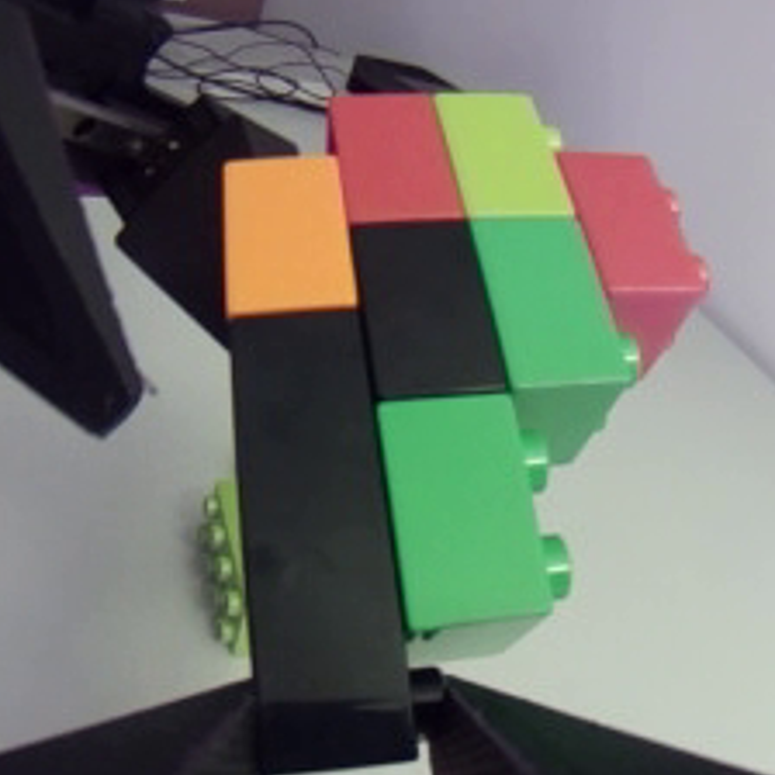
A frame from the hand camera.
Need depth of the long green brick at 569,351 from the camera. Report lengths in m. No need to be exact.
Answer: About 0.13 m
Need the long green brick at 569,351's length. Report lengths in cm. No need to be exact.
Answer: About 4 cm
